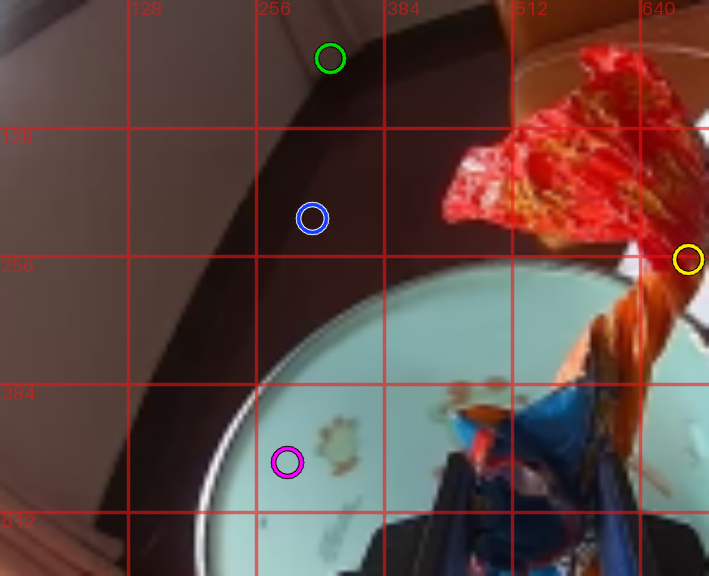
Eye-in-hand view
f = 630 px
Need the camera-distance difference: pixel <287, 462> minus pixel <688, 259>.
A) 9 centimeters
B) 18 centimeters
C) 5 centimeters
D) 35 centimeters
B
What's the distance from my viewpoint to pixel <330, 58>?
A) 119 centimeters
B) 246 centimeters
B
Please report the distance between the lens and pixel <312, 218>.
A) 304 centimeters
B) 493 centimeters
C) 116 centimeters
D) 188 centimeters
D
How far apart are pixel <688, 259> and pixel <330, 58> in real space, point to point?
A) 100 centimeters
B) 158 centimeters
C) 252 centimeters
C
